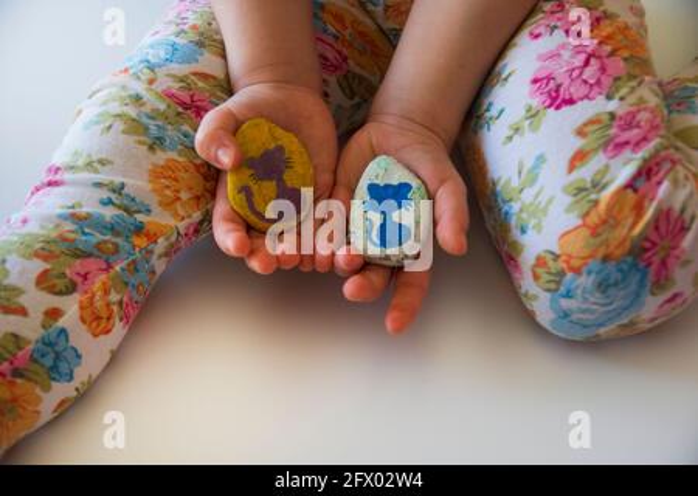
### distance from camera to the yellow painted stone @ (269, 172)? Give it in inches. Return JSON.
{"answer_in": 24.3}

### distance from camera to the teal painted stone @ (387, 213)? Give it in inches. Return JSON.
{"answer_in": 23.7}

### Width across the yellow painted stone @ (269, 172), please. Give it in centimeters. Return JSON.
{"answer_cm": 4.5}

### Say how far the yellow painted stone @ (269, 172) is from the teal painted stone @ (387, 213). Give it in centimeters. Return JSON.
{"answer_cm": 6.8}

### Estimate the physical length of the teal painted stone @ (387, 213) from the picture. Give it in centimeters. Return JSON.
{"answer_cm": 5.6}

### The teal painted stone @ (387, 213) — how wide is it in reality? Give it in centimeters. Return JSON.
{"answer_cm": 3.6}

